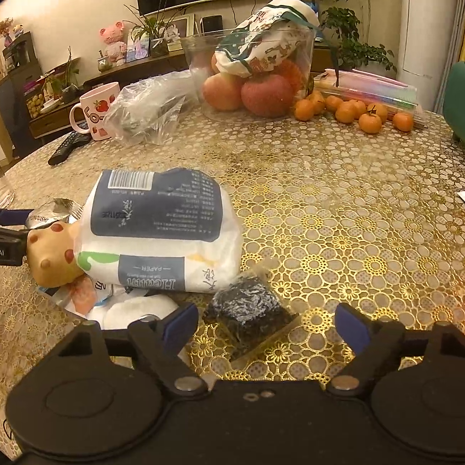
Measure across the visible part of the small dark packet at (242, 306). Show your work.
Actual span ~ 3.9 cm
Edges: (228, 286), (265, 338)
Span in the image = sqrt((265 - 228)**2 + (338 - 286)**2) = 64 px
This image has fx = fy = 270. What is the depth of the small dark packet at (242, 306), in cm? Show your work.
Distance = focal length * actual span / span in the image = 270 * 3.9 / 64 = 16.5 cm
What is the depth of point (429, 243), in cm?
21.1
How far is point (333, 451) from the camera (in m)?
0.037
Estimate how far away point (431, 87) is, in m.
1.092
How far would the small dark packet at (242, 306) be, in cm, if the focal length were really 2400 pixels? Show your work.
Distance = focal length * actual span / span in the image = 2400 * 3.9 / 64 = 146.2 cm
